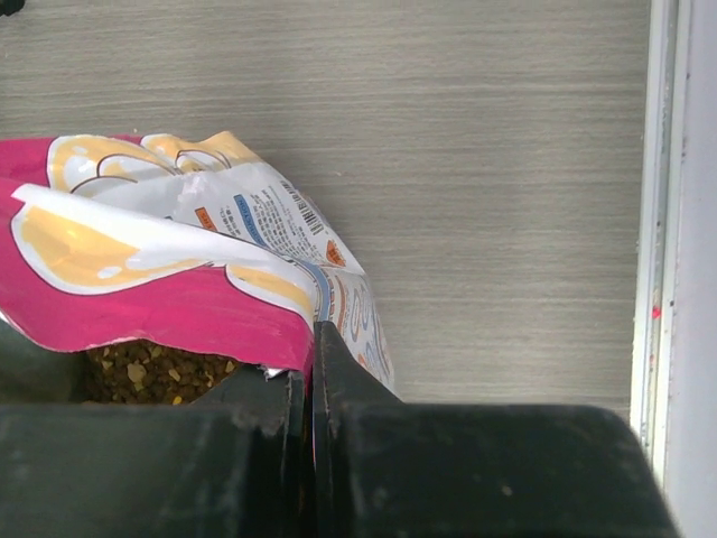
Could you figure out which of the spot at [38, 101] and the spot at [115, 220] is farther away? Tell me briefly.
The farther one is the spot at [38, 101].

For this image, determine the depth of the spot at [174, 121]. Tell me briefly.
Depth: 41.5 centimetres.

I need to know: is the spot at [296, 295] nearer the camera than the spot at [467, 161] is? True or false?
True

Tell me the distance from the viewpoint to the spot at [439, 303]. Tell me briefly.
It's about 41.8 centimetres away.

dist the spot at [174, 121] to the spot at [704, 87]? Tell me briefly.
Approximately 44.4 centimetres.

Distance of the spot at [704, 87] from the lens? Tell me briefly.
It's roughly 41.5 centimetres from the lens.

